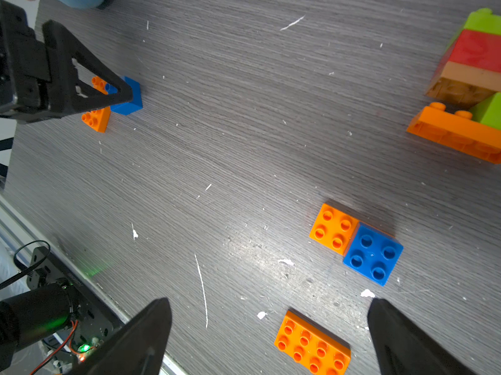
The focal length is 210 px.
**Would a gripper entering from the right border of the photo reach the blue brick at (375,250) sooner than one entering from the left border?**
Yes.

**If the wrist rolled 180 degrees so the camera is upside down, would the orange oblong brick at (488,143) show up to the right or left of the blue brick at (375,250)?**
Left.

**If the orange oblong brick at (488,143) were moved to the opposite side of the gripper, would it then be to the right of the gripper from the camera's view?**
No.

